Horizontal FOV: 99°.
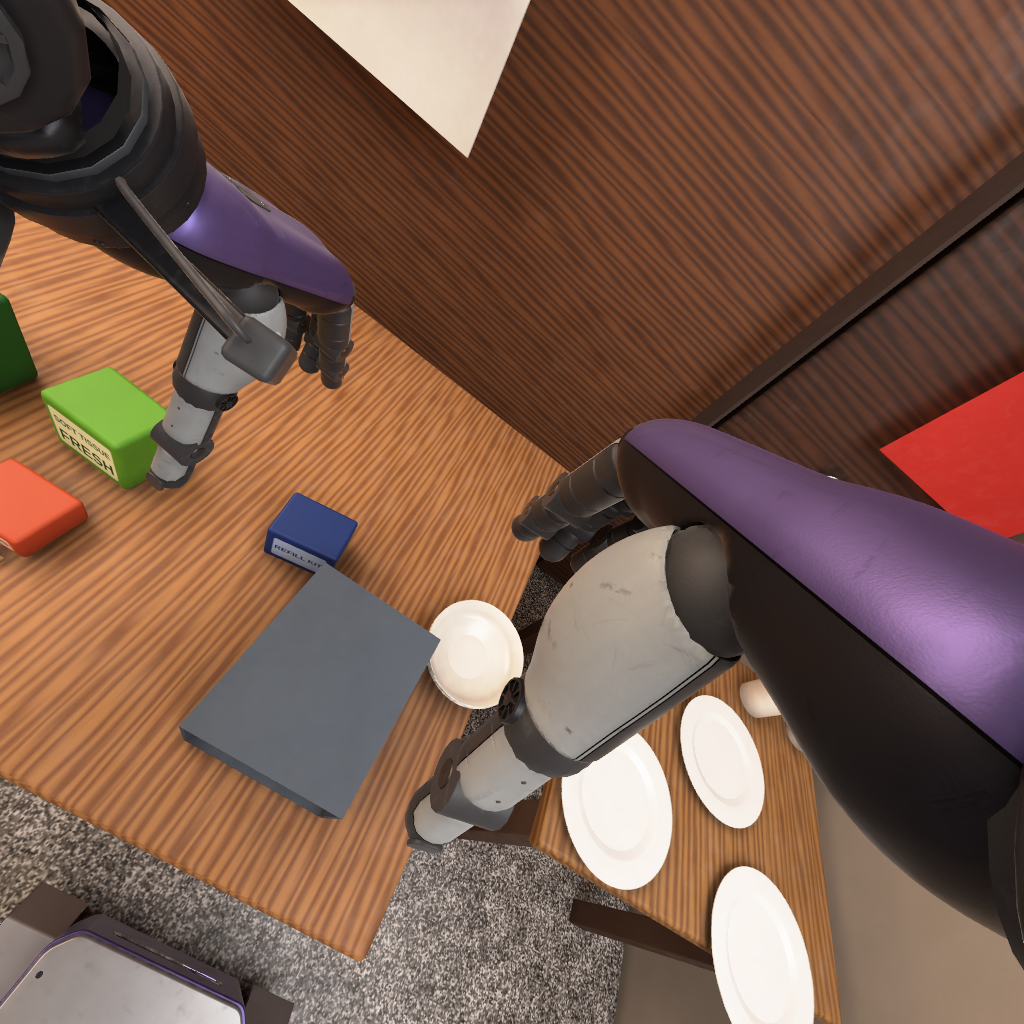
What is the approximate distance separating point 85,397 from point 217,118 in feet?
4.25

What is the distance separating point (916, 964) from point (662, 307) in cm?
160.5

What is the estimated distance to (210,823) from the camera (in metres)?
0.57

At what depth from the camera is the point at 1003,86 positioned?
80.7 centimetres

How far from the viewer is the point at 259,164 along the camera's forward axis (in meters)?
1.39

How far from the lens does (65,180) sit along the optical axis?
0.17 metres

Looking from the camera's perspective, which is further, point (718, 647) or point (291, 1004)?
point (291, 1004)

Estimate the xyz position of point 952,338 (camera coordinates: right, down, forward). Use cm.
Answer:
(98.0, -38.6, 96.4)

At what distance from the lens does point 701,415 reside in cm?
132.2

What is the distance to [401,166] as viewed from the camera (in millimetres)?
1247

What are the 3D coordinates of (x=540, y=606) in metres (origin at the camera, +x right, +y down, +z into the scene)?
(0.127, 0.421, 1.931)

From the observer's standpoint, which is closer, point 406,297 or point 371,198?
point 371,198

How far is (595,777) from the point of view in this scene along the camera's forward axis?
0.80 meters

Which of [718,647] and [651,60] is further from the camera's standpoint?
[651,60]

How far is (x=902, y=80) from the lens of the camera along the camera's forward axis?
0.84 meters

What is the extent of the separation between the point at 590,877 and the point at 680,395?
1257 mm

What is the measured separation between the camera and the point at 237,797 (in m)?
0.59

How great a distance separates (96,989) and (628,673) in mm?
1198

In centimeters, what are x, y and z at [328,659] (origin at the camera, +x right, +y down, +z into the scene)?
(-25.7, 20.7, 60.8)

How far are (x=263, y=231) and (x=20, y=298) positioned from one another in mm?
929

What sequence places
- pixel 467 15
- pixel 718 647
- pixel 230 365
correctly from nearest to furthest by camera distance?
pixel 718 647, pixel 230 365, pixel 467 15

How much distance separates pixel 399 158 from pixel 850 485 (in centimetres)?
156.3

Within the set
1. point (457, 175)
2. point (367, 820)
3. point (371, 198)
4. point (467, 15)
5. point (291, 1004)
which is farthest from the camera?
point (371, 198)
